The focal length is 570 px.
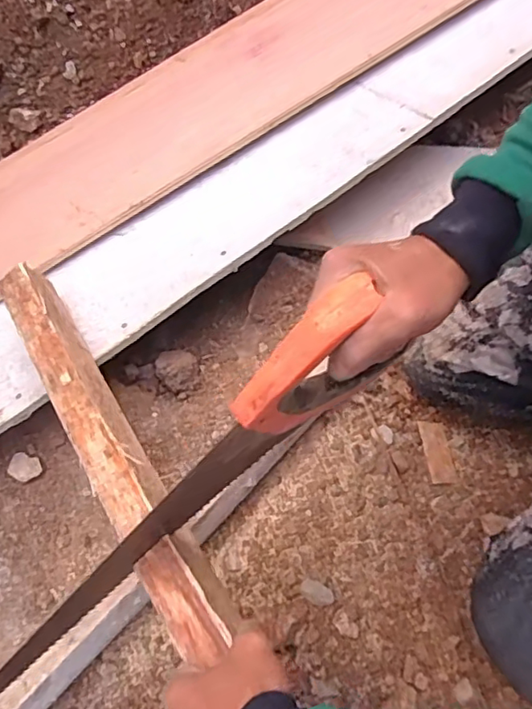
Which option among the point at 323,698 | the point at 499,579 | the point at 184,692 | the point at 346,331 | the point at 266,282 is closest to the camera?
the point at 346,331

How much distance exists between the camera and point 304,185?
68.5cm

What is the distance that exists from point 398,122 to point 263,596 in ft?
1.86

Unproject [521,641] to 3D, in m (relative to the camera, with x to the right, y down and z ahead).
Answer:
(0.185, 0.208, 0.437)

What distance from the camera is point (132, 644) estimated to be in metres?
0.58

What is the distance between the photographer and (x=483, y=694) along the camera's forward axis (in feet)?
1.71

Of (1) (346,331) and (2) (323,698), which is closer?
(1) (346,331)

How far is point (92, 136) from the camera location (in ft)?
2.73

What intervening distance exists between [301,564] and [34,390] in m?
0.33

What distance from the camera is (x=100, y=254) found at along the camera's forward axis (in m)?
0.70

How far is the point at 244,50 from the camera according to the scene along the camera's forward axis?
853 millimetres

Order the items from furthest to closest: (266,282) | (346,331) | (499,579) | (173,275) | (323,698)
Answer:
(266,282) → (173,275) → (323,698) → (499,579) → (346,331)

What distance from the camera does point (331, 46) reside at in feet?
2.49

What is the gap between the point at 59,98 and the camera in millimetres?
890

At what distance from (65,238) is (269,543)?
435 mm

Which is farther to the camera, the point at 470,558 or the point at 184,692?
the point at 470,558

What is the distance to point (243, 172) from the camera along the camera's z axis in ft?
2.40

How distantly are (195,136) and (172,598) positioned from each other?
22.09 inches

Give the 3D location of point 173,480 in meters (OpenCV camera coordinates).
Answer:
(-0.102, 0.137, 0.627)

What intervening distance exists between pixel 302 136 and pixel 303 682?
0.62m

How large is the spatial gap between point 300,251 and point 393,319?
0.44 metres

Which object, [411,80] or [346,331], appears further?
[411,80]

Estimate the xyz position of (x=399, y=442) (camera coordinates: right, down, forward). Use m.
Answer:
(0.143, 0.094, 0.628)
